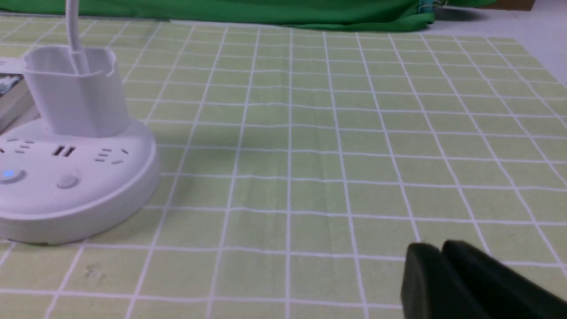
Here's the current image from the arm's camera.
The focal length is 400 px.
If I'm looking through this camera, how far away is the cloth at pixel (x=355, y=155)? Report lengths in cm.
38.6 cm
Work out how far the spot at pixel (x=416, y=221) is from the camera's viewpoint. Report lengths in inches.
12.6 in
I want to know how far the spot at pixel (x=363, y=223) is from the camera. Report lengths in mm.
316 mm
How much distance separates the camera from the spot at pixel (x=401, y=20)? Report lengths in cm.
64.7 cm
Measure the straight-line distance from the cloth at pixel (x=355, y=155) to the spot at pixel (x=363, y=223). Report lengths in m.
0.089 m
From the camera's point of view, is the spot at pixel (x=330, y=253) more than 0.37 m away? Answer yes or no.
no
